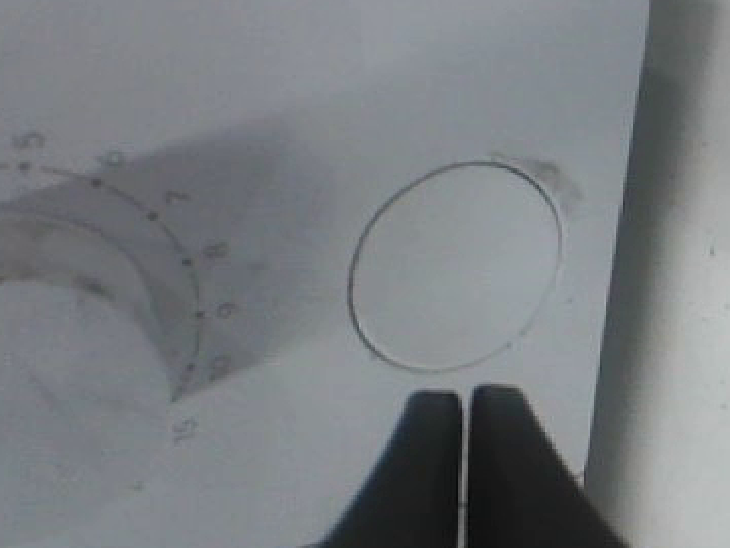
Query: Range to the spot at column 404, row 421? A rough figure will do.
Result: 11 cm
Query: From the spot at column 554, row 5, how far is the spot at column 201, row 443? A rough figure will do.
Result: 8 cm
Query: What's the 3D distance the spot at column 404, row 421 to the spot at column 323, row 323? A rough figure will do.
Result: 5 cm
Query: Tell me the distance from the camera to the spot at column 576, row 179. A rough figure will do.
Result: 16 cm
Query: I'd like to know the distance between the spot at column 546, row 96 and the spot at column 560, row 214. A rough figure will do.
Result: 2 cm
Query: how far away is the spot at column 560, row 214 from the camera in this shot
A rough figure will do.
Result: 16 cm
